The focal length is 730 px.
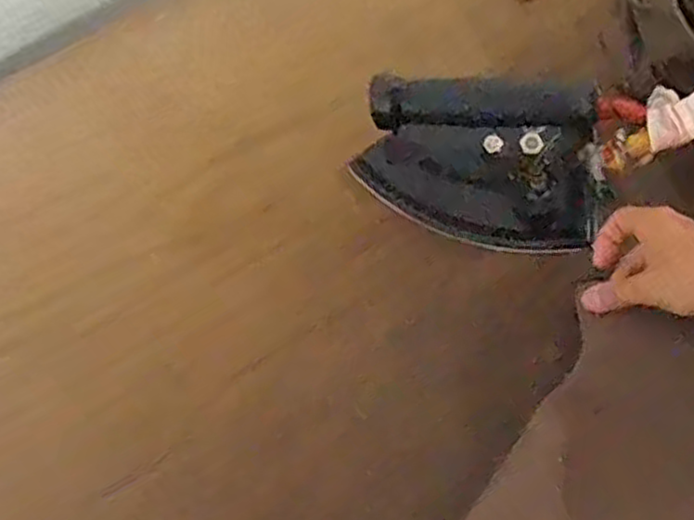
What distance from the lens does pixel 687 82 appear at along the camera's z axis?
0.553 metres

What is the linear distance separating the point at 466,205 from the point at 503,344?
122 mm

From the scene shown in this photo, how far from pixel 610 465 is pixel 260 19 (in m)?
0.485

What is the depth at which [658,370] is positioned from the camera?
1.602 ft

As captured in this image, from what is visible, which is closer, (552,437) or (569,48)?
(552,437)

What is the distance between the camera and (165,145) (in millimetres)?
685

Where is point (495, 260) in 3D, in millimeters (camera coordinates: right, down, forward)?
(124, 1, 601)

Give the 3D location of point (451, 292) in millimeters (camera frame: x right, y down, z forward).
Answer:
(88, 28, 611)

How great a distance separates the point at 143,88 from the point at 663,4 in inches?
16.95

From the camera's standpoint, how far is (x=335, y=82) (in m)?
0.675

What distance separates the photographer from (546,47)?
63.7 centimetres

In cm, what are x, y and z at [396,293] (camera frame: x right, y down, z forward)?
(4.4, 3.0, 61.7)

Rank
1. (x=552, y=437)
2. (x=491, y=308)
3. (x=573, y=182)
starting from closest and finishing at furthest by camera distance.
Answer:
1. (x=552, y=437)
2. (x=573, y=182)
3. (x=491, y=308)

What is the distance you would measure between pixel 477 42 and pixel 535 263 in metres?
0.206

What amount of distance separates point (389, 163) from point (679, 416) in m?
0.297

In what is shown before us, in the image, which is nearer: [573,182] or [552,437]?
[552,437]

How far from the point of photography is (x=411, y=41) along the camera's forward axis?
2.231ft

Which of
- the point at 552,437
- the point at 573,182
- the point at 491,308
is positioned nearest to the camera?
the point at 552,437

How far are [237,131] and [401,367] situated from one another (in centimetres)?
24.0

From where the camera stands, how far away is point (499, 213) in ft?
1.845

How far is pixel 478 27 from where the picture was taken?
0.666 m

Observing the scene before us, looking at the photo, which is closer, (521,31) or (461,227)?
(461,227)

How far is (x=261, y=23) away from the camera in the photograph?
2.326ft
